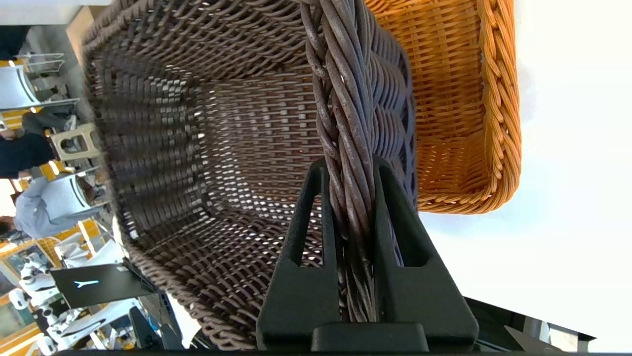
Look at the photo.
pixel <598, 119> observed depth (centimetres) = 23.6
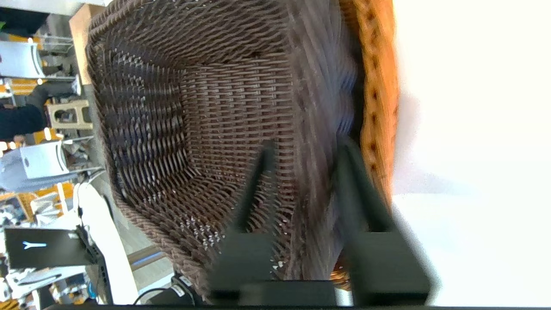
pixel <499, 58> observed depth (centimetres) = 18.4
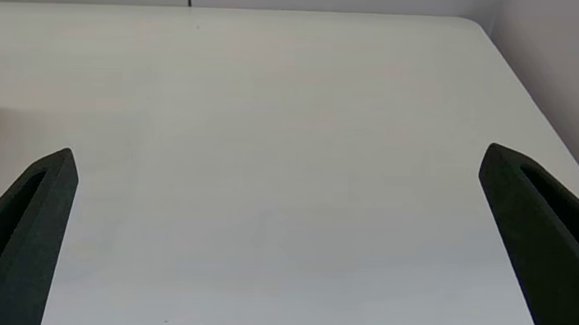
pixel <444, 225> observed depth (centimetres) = 38.7
